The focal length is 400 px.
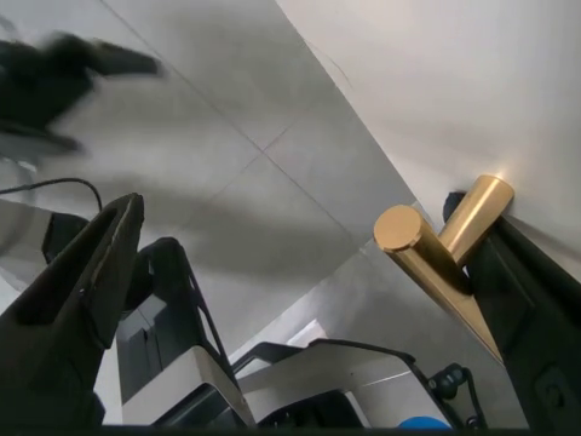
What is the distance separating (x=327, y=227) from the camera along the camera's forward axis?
0.843 m

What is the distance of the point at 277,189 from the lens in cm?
74.7

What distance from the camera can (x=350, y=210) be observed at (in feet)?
2.745

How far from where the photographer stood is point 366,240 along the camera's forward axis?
91.3 centimetres

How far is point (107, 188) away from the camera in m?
0.638

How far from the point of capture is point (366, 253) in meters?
0.921

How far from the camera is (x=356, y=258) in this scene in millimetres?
927

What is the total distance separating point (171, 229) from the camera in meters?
0.729

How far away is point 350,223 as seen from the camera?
0.860 metres
